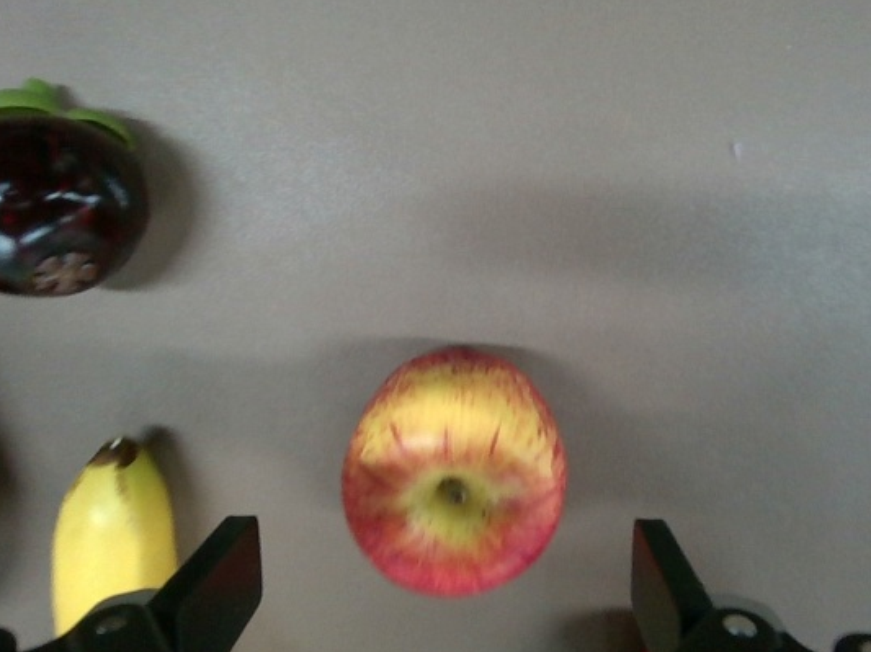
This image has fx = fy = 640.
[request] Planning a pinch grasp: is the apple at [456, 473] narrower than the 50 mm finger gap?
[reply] no
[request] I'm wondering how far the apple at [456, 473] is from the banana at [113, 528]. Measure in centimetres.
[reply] About 13.0 cm apart.
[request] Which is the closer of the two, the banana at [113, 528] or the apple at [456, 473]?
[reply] It looks like the apple is nearer.
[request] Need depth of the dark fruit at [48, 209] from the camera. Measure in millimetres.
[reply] Depth: 184 mm.
